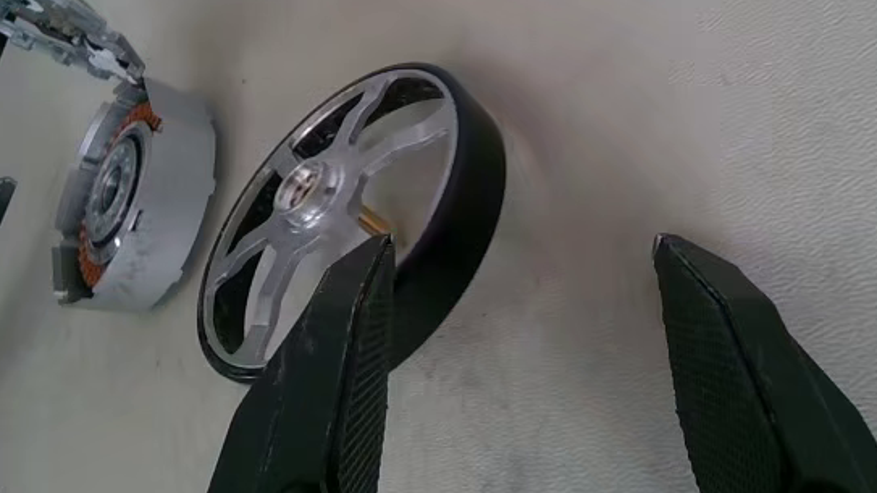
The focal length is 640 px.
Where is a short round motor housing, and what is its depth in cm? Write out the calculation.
Position in the image: (141, 180)
Opposite edges: (95, 306), (174, 89)
Apparent size = √((174 − 95)² + (306 − 89)²) = 231 px
Real size ≈ 8.3 cm
Distance = focal length × real size ÷ apparent size = 640 × 8.3 ÷ 231 = 23.0 cm
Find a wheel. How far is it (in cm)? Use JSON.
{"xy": [399, 155], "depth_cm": 14.1}
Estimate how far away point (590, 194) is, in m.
0.121
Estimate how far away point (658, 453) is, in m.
0.097
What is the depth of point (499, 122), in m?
0.141
